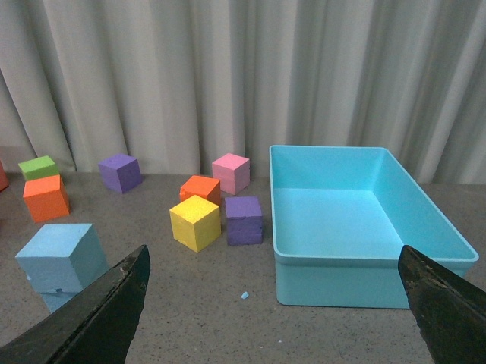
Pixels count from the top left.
distance from fingertips to the yellow foam cube in centimeters? Leave out the unit. 38.6
